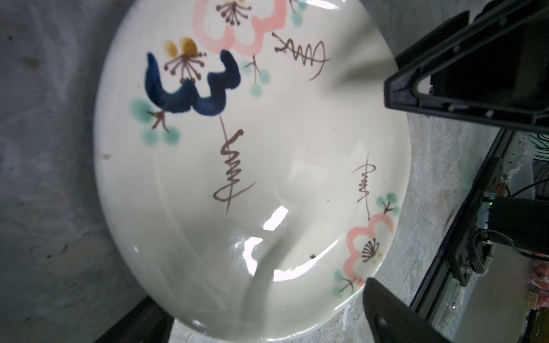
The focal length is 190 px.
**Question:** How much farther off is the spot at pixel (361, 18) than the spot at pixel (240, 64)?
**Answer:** Looks like 1.0in.

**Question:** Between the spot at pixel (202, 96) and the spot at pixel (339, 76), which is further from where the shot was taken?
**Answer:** The spot at pixel (339, 76) is further away.

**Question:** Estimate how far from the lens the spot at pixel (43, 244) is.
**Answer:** Maybe 3.0in.

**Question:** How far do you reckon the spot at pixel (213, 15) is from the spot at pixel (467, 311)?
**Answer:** It's about 18.2in.

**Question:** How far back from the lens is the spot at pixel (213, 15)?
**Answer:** I'd say 3.5in.

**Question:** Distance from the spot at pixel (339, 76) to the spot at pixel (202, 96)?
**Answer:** Somewhere around 3.7in.

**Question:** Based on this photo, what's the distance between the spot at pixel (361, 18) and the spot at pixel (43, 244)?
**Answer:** Just about 7.9in.

